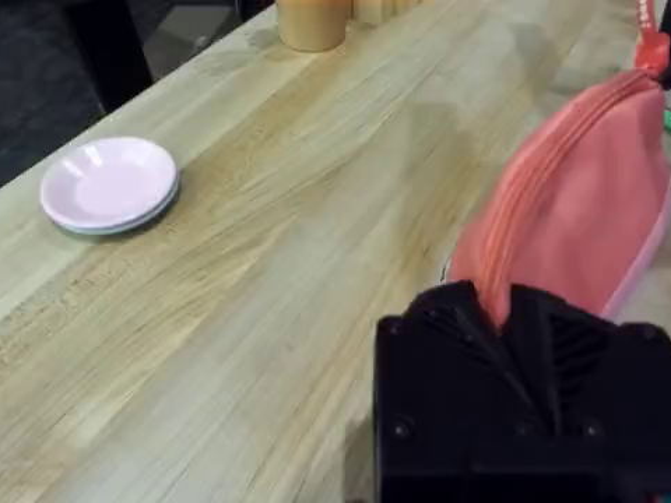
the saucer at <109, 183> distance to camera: 33.5 centimeters.
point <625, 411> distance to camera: 10.8 centimeters.
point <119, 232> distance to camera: 31.9 centimeters.
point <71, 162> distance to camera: 33.8 centimeters.
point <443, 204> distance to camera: 33.0 centimeters.
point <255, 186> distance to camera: 34.3 centimeters.
